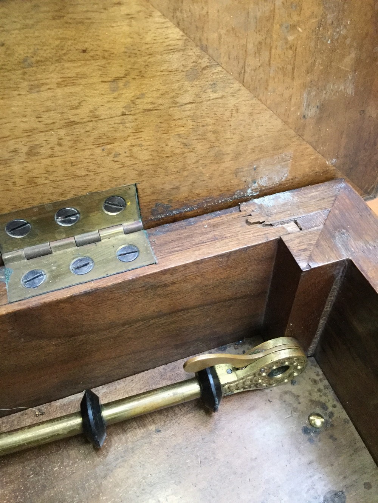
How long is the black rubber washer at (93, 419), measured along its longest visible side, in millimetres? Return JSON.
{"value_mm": 22}
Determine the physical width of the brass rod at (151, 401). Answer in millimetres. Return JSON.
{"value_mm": 8}
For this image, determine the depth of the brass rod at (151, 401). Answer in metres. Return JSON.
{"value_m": 0.236}
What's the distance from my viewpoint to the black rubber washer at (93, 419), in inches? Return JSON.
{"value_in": 9.0}
